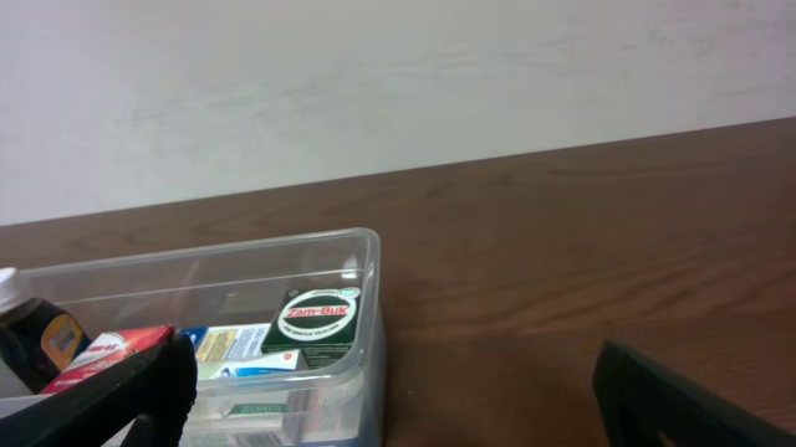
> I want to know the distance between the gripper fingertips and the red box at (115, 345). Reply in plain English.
314mm in a straight line.
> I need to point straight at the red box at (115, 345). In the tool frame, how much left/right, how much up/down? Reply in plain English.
The gripper should go 219mm left and 147mm down.
